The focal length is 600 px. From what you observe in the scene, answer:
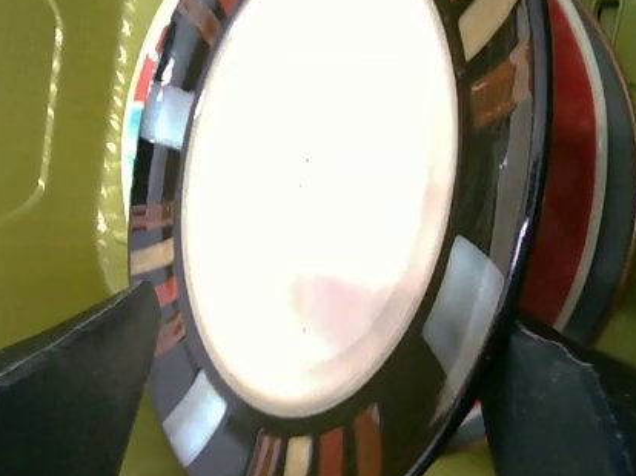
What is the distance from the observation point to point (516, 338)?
0.114m

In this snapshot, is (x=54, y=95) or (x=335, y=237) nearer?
(x=335, y=237)

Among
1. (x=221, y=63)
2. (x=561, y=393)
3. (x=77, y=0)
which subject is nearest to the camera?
(x=561, y=393)

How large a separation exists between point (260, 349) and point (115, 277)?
218 mm

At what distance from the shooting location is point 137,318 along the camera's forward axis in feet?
0.452

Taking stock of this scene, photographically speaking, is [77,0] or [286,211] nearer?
[286,211]

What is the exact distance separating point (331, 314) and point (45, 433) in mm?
82

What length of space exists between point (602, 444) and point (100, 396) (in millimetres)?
88

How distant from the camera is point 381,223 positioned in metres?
0.161

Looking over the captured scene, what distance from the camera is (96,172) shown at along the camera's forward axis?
0.369m

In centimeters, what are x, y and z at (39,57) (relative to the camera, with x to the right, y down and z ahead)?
(-15.2, -9.8, 33.0)

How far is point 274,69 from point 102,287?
0.725 feet

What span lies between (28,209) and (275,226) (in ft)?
0.693

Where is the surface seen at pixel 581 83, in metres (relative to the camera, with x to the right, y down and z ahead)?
(0.072, -0.042, 0.160)

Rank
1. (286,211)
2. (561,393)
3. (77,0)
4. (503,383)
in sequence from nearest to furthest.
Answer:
(561,393), (503,383), (286,211), (77,0)

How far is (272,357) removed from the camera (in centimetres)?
17.9

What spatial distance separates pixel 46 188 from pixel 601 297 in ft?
0.987

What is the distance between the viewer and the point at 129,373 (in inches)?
5.27

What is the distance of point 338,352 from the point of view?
6.18 inches

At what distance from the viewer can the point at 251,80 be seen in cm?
21.3

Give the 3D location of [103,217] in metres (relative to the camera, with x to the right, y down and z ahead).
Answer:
(-0.132, -0.013, 0.375)

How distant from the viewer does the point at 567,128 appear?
160 millimetres

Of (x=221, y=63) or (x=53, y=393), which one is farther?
(x=221, y=63)
